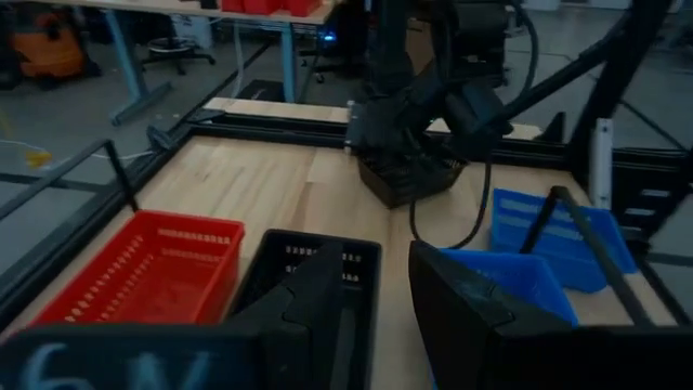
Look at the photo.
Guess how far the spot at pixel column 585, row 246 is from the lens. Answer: 49.3 centimeters
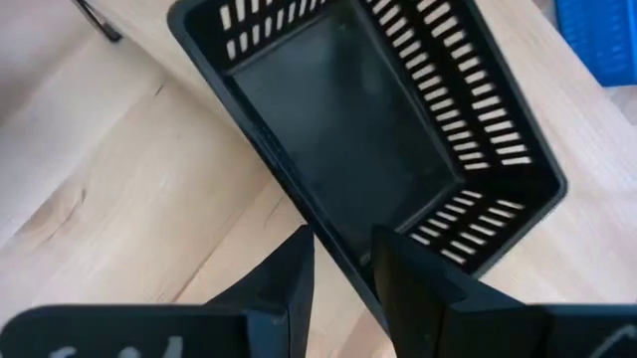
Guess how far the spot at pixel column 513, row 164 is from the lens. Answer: 17.2 centimeters
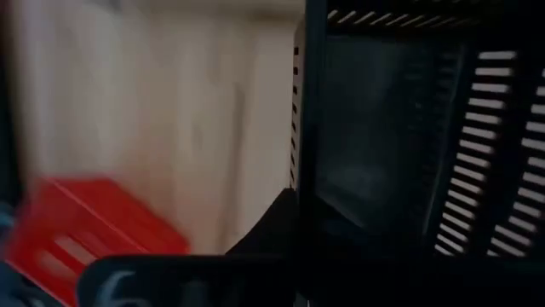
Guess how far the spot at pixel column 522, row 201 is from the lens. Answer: 14.8 centimeters
